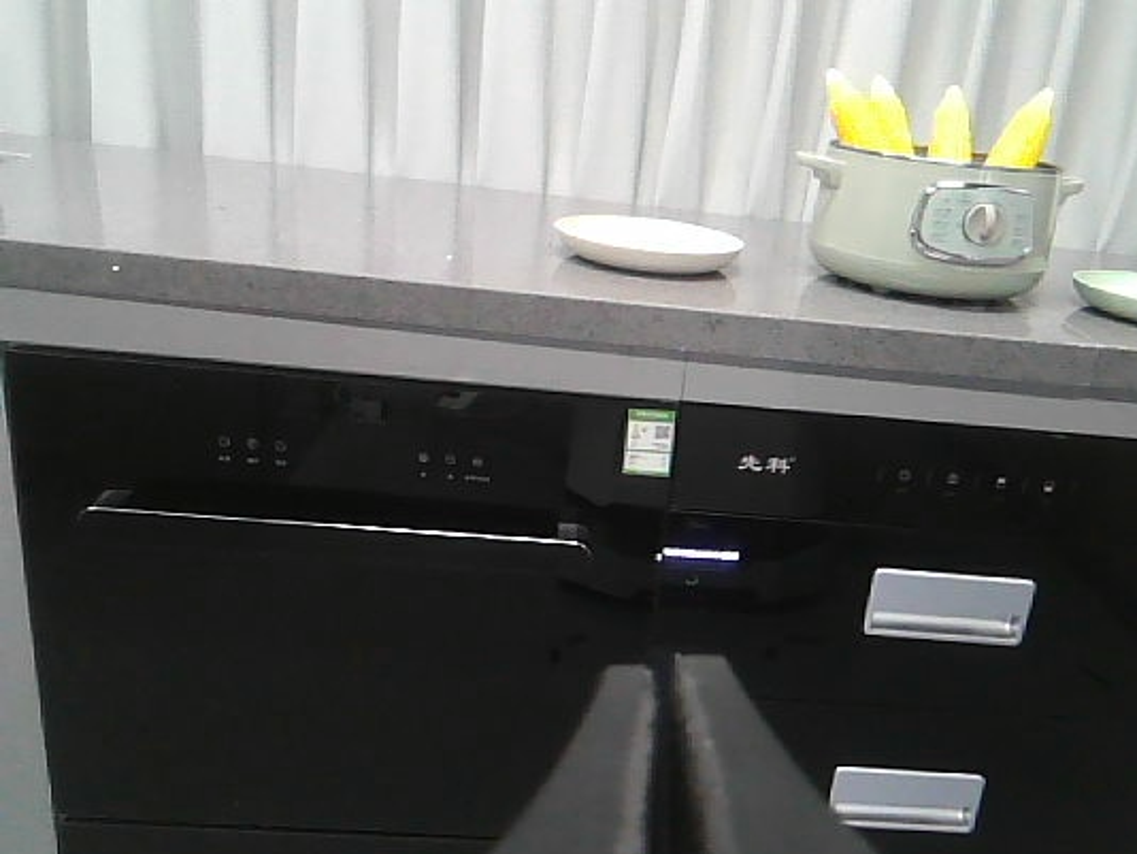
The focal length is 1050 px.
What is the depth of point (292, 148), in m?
1.48
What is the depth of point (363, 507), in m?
0.99
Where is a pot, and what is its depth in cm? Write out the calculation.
Location: (920, 224)
Edges: (817, 213), (1050, 236)
Size in the image = √((1050 - 817)² + (236 - 213)²) = 234 px
Actual size ≈ 22.9 cm
Depth = focal length × actual size / size in the image = 1050 × 22.9 / 234 = 102.8 cm
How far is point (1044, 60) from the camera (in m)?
1.49
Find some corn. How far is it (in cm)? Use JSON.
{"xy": [1018, 148], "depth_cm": 110.8}
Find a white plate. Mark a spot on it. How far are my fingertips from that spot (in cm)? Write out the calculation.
Where the fingertips would meet: pixel (664, 731), depth ≈ 12.0 cm
White plate: pixel (612, 250), depth ≈ 102.3 cm
Ahead = object depth - fingertip depth = 102.3 - 12.0 = 90.3 cm
Right of the fingertips ≈ -4.9 cm
Down from the fingertips ≈ -24.1 cm
Total distance = √(ahead² + right² + down²) = √(90.3² + (-4.9)² + (-24.1)²) = 93.6 cm
